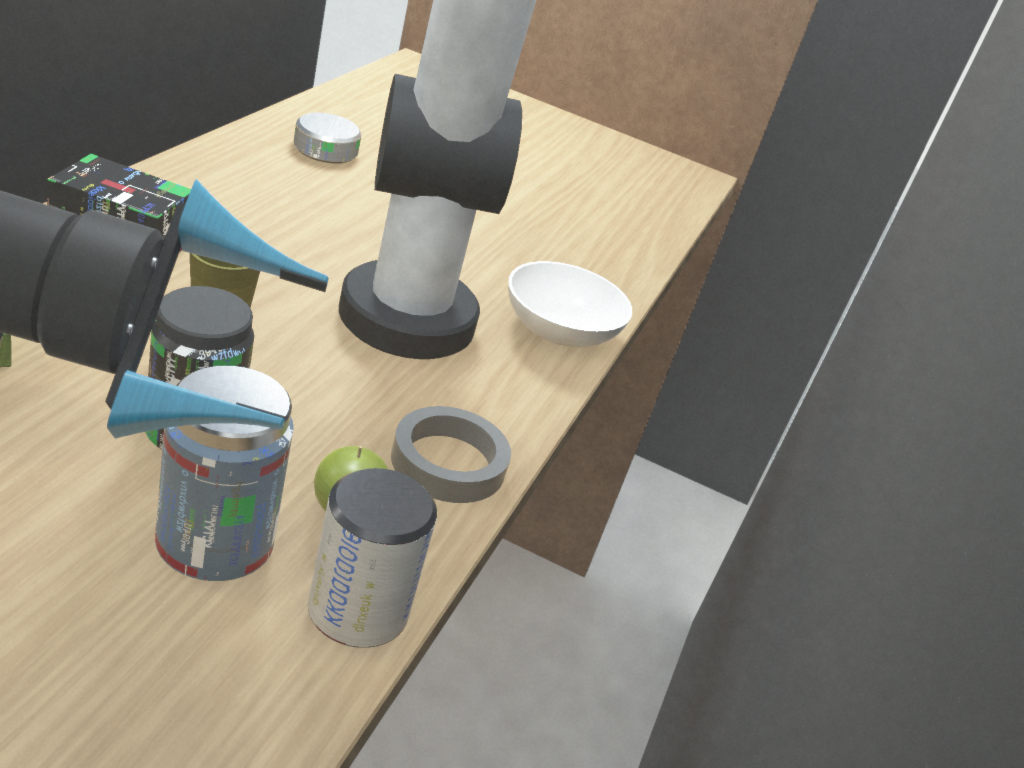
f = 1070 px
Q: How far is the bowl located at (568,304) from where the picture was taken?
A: 1217 mm.
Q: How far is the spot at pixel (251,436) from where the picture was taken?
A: 700 mm.
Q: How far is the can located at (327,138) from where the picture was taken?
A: 1359 mm.
